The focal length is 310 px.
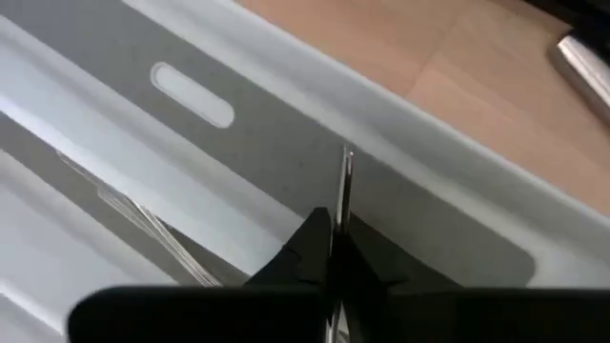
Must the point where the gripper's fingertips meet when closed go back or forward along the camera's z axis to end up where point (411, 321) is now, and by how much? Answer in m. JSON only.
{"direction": "back", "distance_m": 0.059}

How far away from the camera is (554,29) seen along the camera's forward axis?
0.326 feet

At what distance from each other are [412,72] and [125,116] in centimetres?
11.9

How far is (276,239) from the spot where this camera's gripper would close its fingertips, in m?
0.03

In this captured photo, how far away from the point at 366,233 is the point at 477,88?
0.223 feet

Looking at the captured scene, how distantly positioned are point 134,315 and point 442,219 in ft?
0.35

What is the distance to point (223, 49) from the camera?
0.403ft

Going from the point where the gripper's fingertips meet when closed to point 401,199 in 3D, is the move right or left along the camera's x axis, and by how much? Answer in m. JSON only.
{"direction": "right", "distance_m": 0.027}

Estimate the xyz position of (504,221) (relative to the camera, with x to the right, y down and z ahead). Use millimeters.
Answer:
(72, 18, 108)

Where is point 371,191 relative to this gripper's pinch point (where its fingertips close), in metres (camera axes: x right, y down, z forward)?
(0.016, -0.011, 0.008)

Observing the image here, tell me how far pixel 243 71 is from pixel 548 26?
107 millimetres

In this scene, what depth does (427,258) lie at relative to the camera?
0.12m

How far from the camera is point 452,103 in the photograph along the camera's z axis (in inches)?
4.29

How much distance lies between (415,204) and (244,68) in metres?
0.09

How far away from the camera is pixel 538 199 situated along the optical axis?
10.2cm

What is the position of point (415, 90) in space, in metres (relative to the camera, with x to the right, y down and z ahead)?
(0.041, -0.029, 0.111)

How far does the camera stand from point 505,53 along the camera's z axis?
0.339 feet

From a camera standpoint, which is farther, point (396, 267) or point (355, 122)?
point (355, 122)

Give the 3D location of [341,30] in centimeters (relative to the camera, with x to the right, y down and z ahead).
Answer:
(1.5, -5.2, 11.4)

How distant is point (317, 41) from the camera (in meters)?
0.12

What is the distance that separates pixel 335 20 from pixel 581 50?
0.08m

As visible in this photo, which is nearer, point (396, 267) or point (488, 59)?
point (396, 267)

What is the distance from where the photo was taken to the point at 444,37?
0.11 metres

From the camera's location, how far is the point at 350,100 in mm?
113
